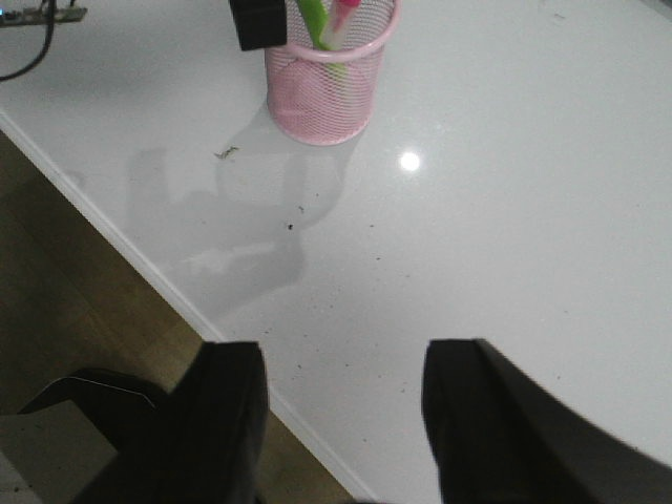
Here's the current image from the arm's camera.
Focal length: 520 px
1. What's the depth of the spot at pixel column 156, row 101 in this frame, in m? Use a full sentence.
The spot at pixel column 156, row 101 has a depth from the camera of 0.39 m.
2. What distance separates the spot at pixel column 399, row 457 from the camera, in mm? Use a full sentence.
The spot at pixel column 399, row 457 lies at roughly 308 mm from the camera.
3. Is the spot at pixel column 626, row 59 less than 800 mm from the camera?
Yes.
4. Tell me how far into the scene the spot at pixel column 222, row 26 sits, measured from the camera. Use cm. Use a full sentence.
The spot at pixel column 222, row 26 is at a depth of 42 cm.
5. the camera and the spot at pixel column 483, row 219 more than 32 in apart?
No.
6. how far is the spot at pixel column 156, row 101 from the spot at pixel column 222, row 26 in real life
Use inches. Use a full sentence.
The 3D distance between the spot at pixel column 222, row 26 and the spot at pixel column 156, row 101 comes to 3 in.
